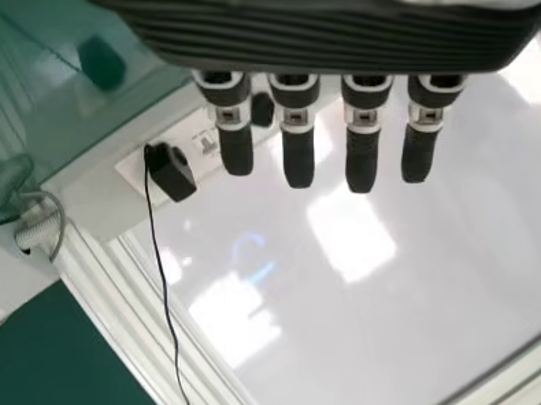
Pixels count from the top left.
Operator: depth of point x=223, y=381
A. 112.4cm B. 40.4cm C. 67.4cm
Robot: C
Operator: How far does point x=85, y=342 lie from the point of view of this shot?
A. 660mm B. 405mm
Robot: A
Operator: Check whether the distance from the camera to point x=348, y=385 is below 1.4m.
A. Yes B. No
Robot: A
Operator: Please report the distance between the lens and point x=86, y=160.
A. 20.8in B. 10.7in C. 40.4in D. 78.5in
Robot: A
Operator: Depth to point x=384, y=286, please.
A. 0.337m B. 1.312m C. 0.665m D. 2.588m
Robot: C
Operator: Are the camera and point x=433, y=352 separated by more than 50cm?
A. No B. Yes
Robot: B
